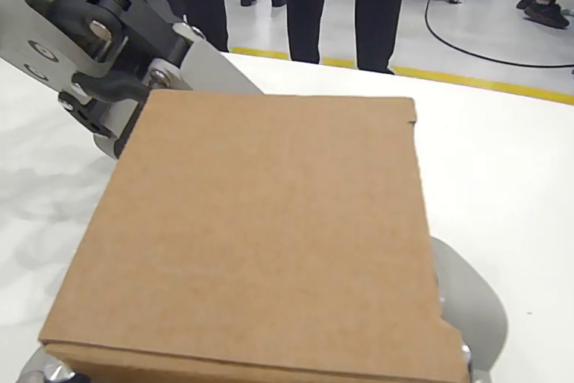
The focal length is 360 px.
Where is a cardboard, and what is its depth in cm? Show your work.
Pixel: (250, 277)
Edge pixels: (75, 256), (433, 268)
Size in the image = √((433 − 75)² + (268 − 256)²) = 358 px
Real size ≈ 8.0 cm
Depth = focal length × real size / size in the image = 360 × 8.0 / 358 = 8.0 cm
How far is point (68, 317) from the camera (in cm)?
7.2
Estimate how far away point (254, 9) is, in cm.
216.7
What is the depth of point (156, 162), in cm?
9.9
